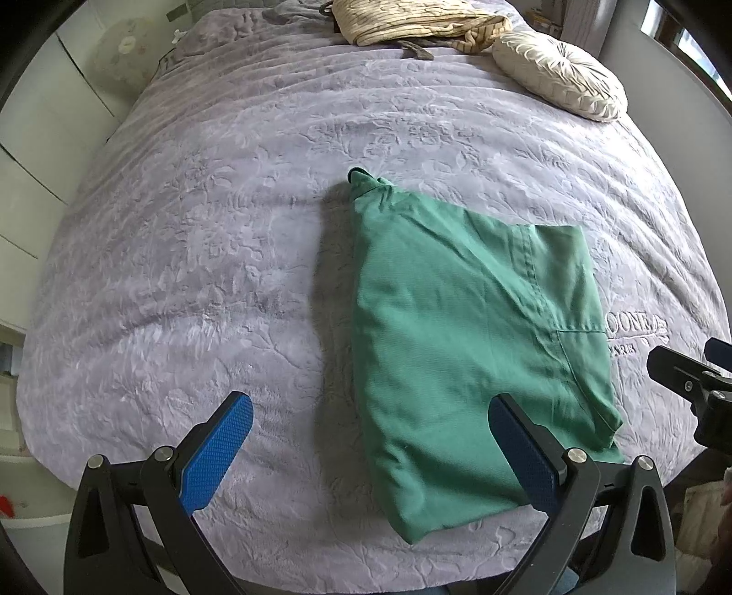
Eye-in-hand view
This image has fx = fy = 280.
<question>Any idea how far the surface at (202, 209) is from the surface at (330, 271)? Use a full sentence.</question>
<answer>A string stretched from the surface at (202, 209) to the surface at (330, 271) would measure 23.8 cm.</answer>
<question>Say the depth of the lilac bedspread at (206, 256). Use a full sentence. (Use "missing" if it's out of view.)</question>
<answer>The estimated depth of the lilac bedspread at (206, 256) from the camera is 33.8 cm.</answer>
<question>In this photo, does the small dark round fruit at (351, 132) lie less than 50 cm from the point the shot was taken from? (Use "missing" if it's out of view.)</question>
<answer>missing</answer>
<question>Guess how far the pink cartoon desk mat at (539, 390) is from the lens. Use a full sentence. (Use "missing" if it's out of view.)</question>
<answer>missing</answer>
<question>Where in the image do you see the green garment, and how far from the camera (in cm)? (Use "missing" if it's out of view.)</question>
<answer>(462, 338), 23.7 cm</answer>
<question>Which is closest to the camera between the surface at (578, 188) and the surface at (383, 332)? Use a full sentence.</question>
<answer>Between the surface at (578, 188) and the surface at (383, 332), the one that comes first in depth is the surface at (383, 332).</answer>
